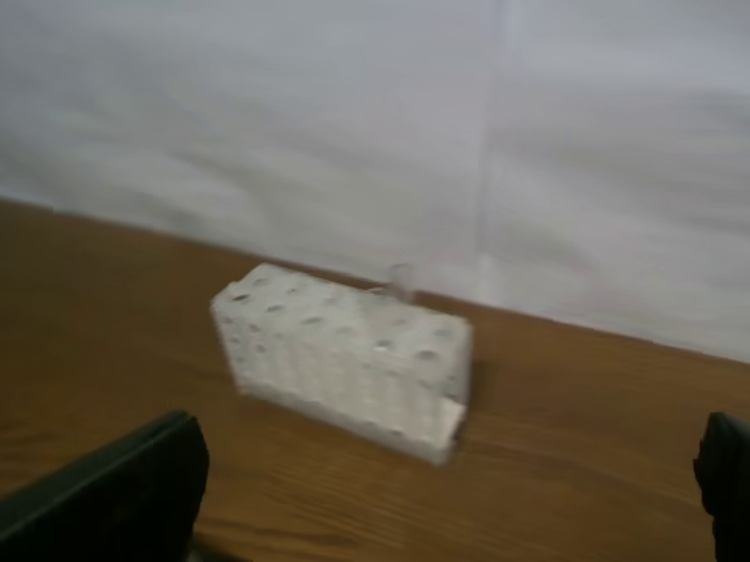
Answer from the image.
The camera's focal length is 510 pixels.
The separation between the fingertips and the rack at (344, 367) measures 26 centimeters.
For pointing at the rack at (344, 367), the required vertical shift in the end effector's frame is down.
